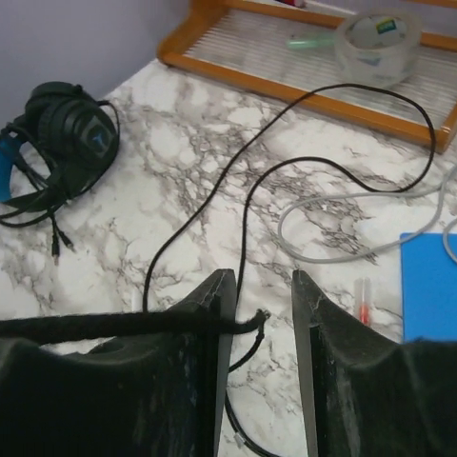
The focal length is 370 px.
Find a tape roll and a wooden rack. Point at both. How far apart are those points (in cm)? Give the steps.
Tape roll: pixel (376, 40), depth ~ 53.1 cm
Wooden rack: pixel (380, 119), depth ~ 45.8 cm
Difference across the image ~ 13.7 cm
Depth difference = 53.1 - 45.8 = 7.3 cm
Distance = sqrt(difference across the image**2 + depth difference**2) = sqrt(13.7**2 + 7.3**2) = 15.5 cm
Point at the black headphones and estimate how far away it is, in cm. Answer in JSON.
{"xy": [63, 123], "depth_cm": 47.3}
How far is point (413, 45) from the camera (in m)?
0.463
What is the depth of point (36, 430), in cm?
4.0
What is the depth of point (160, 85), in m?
0.633
